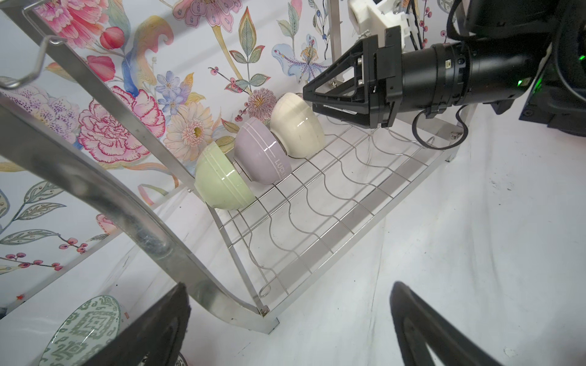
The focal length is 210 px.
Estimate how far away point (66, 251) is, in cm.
46.7
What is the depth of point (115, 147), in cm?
42.6
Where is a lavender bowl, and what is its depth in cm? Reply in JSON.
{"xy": [259, 154], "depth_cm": 31.4}
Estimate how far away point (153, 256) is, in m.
0.155
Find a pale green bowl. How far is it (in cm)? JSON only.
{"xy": [222, 188], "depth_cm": 30.1}
